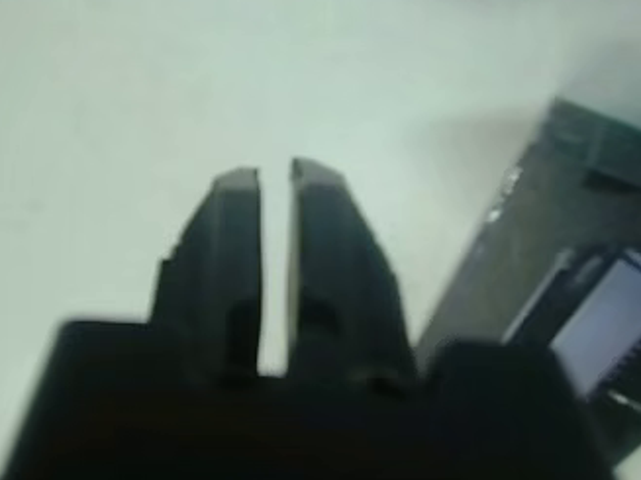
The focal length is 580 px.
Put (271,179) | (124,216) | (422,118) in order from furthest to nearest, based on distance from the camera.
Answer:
(124,216), (271,179), (422,118)

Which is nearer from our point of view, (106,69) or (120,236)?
(106,69)

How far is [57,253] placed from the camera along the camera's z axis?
26.2 centimetres

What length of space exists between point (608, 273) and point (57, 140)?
195mm

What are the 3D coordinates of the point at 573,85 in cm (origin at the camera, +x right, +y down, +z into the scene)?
(5.4, -3.3, 12.8)

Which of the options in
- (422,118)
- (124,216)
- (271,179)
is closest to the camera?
(422,118)

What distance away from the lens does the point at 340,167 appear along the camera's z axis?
166 mm

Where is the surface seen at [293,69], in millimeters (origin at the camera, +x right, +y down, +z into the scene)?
(-8, -47, 157)

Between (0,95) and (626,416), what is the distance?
9.29 inches

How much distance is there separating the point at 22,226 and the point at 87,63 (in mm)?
110

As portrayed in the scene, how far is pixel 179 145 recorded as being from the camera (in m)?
0.191

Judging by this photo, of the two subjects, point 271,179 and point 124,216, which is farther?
point 124,216

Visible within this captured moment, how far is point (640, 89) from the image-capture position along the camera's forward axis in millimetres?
123

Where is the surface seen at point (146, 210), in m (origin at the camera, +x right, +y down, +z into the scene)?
(-0.067, -0.011, 0.217)

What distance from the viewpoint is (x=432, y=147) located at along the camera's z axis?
0.150 m

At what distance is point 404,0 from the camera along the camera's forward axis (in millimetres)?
135

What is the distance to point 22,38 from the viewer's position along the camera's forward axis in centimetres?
20.0

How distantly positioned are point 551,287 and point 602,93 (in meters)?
0.042

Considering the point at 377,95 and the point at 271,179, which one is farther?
the point at 271,179

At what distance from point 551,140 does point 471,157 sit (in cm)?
3.2

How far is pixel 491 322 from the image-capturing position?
0.445 feet

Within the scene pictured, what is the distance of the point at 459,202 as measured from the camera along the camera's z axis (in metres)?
0.155

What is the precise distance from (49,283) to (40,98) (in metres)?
0.105
